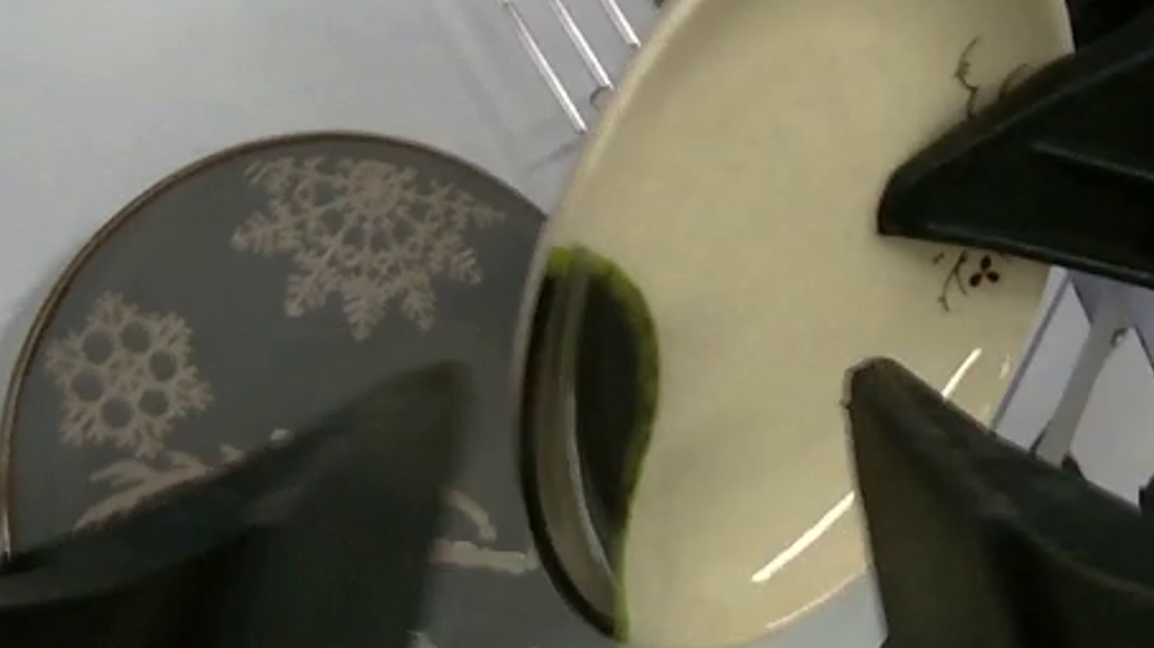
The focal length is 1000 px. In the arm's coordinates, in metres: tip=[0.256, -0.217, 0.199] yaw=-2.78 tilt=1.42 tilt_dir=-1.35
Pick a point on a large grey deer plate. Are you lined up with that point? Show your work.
Large grey deer plate: pixel (252, 298)
Where the gripper would land if lowered vertically: (610, 385)
Gap right in the picture ≈ -0.006 m
Gap up in the picture ≈ 0.071 m
Picture right, in the arm's axes = (cos(yaw), sin(yaw)) = (cos(-2.78), sin(-2.78)) = (-0.935, -0.354)
Picture up, in the arm's axes = (-sin(yaw), cos(yaw)) = (0.354, -0.935)
Move = gap right × picture right + gap up × picture up = -0.006 × (-0.935, -0.354) + 0.071 × (0.354, -0.935) = (0.031, -0.064) m
Target = tip + move = (0.256, -0.217) + (0.031, -0.064) = (0.287, -0.281) m
Distance to move = √(0.031² + (-0.064)²) = 0.071 m
Lined up (within 0.02 m)? 0.071 ≥ 0.02, so no
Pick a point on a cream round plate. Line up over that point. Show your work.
Cream round plate: pixel (809, 199)
Where the gripper would land if lowered vertically: (610, 385)
Gap right in the picture ≈ 0.038 m
Gap up in the picture ≈ 0.043 m
Picture right, in the arm's axes = (cos(yaw), sin(yaw)) = (cos(-2.78), sin(-2.78)) = (-0.935, -0.354)
Picture up, in the arm's axes = (-sin(yaw), cos(yaw)) = (0.354, -0.935)
Move = gap right × picture right + gap up × picture up = 0.038 × (-0.935, -0.354) + 0.043 × (0.354, -0.935) = (-0.020, -0.054) m
Target = tip + move = (0.256, -0.217) + (-0.020, -0.054) = (0.236, -0.271) m
Distance to move = √((-0.020)² + (-0.054)²) = 0.058 m
Already lined up (within 0.02 m)? 0.058 ≥ 0.02, so no
